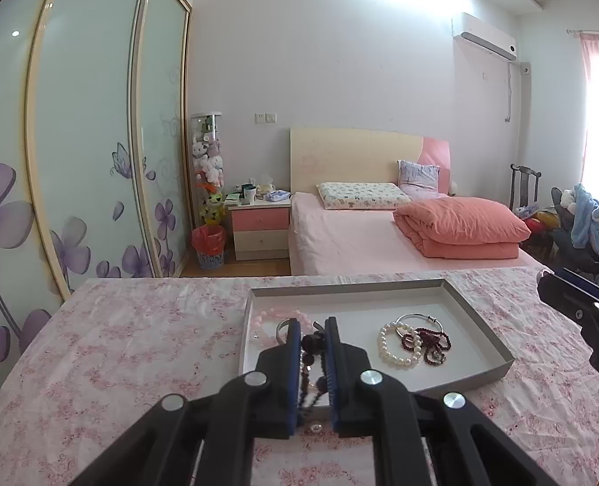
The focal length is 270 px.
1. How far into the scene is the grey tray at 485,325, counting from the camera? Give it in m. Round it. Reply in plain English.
It's roughly 0.3 metres from the lens.
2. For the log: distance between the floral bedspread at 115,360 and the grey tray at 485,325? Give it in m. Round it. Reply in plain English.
0.5 metres
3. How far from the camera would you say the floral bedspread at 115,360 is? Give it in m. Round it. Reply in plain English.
0.3 metres from the camera.
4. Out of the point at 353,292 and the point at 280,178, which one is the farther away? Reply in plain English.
Probably the point at 280,178.
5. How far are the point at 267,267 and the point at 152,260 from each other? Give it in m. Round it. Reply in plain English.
Straight line: 0.8 metres.
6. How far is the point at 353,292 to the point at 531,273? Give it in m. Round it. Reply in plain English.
Just about 0.5 metres.
